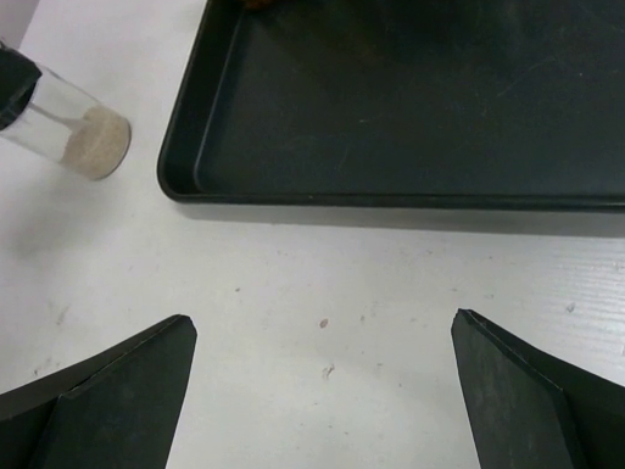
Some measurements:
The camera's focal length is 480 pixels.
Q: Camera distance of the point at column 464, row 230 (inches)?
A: It's roughly 9.9 in from the lens.
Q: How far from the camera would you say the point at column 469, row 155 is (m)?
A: Around 0.264 m.
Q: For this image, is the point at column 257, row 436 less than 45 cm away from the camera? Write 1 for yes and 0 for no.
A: 1
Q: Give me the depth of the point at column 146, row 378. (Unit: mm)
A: Roughly 113 mm.
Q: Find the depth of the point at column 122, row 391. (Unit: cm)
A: 10.0 cm, roughly.
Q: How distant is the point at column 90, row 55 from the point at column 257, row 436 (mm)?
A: I'd say 441 mm.
